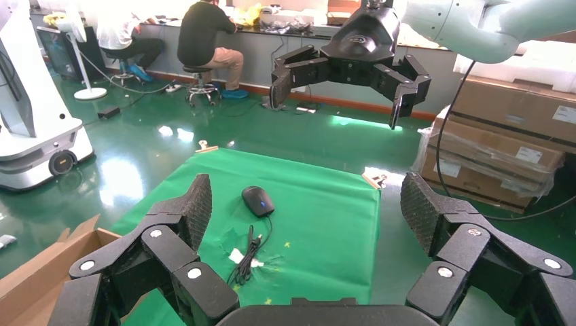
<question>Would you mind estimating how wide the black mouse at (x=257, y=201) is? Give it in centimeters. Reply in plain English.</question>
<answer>A grasp on the black mouse at (x=257, y=201) requires a jaw opening of about 5.9 cm.</answer>
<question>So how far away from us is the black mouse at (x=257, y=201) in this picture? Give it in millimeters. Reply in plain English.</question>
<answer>The z-distance from the camera to the black mouse at (x=257, y=201) is 728 mm.</answer>
